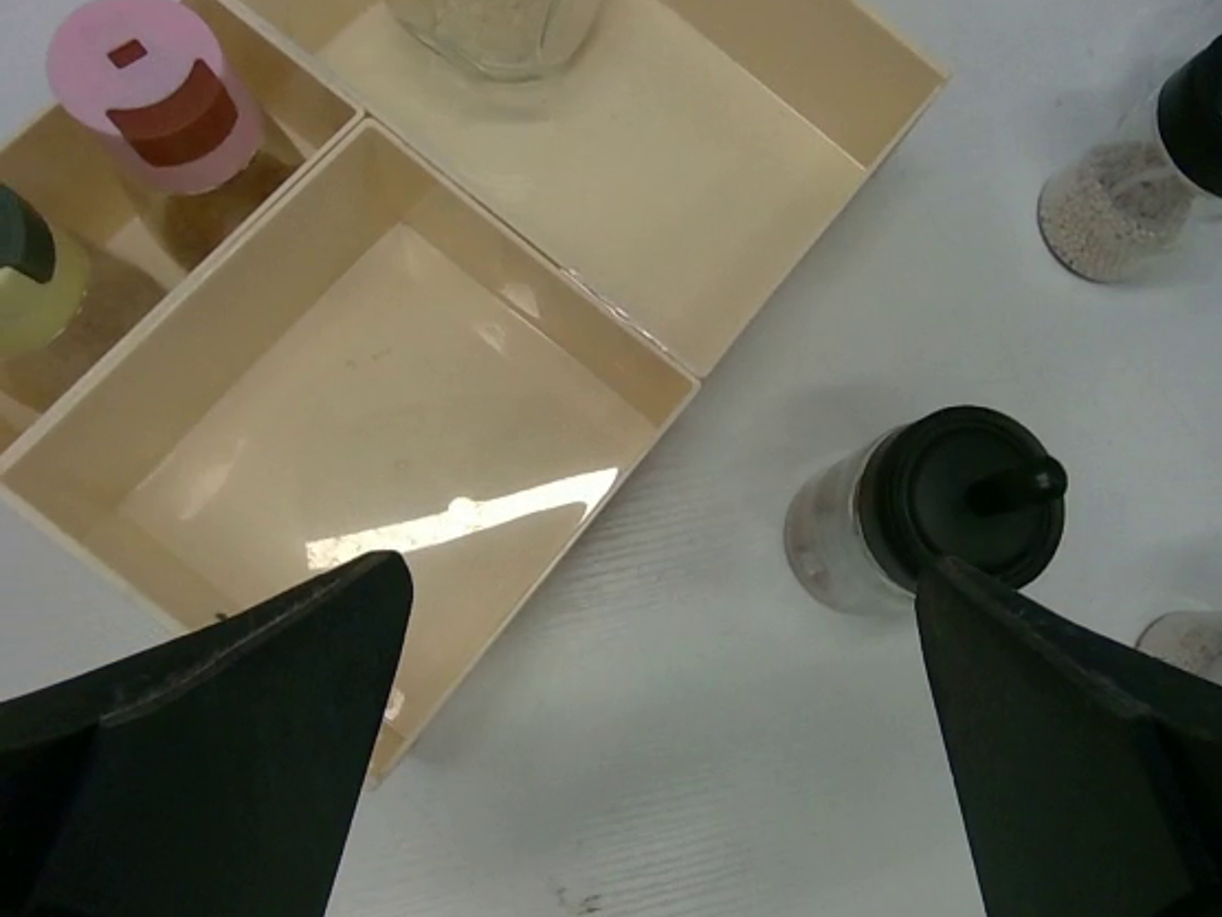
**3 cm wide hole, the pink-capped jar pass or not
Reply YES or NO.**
NO.

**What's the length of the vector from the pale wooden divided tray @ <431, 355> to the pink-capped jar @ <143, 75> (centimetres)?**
13.6

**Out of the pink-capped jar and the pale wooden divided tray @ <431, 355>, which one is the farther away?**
pale wooden divided tray

